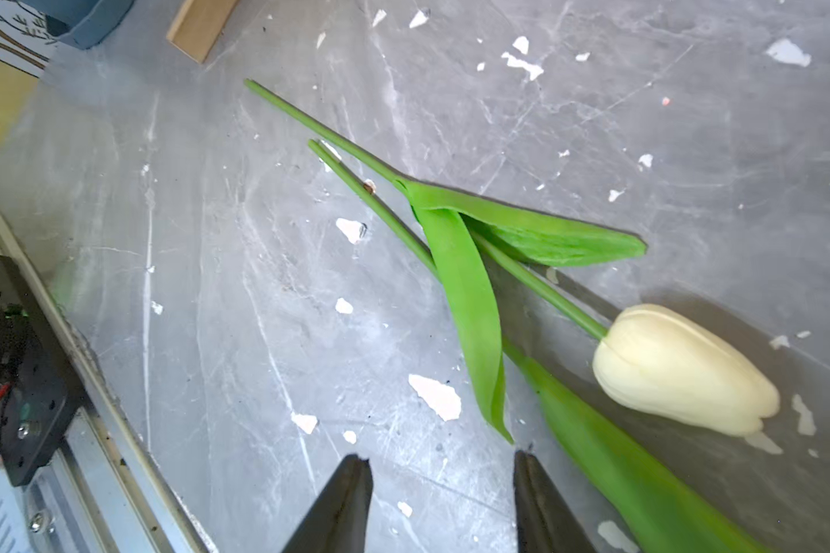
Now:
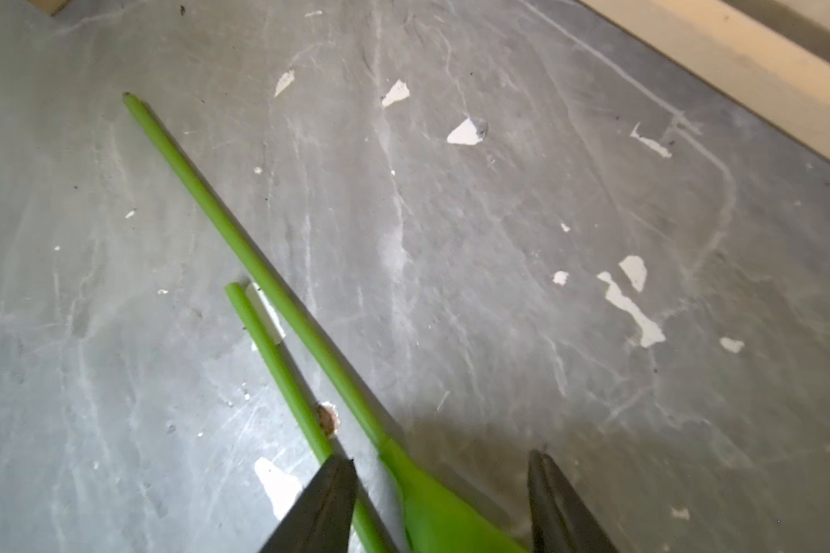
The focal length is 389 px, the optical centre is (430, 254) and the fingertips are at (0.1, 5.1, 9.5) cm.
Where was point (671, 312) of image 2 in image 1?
[545, 55]
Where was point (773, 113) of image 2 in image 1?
out of view
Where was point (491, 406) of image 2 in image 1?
[452, 145]
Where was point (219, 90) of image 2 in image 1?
[289, 58]
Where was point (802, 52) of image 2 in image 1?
out of view
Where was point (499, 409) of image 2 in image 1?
[457, 144]
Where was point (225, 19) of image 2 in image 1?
[286, 23]
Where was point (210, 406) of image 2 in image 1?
[310, 206]
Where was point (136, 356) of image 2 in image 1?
[270, 199]
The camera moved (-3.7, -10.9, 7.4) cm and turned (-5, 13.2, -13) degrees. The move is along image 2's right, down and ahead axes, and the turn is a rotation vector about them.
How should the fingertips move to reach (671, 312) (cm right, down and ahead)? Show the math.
Same point in image 1: (545, 55)
Lens distortion: small, but non-square pixels can throw off triangulation
Depth by eye: about 11.1 cm
Right of the camera: about 6.9 cm
Down from the camera: about 1.5 cm
Offset = (right, down, depth) - fingertips = (6.9, 1.5, 11.1) - (0.1, 5.1, 9.5) = (6.8, -3.6, 1.6) cm
Is that point where the fingertips would close? no
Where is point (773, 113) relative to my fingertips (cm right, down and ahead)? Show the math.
Same point in image 1: out of view, so can't triangulate
Depth by eye: about 11.3 cm
Right of the camera: about 10.0 cm
Down from the camera: about -3.8 cm
Offset = (right, down, depth) - fingertips = (10.0, -3.8, 11.3) - (0.1, 5.1, 9.5) = (9.9, -8.9, 1.8) cm
Is that point where the fingertips would close? no
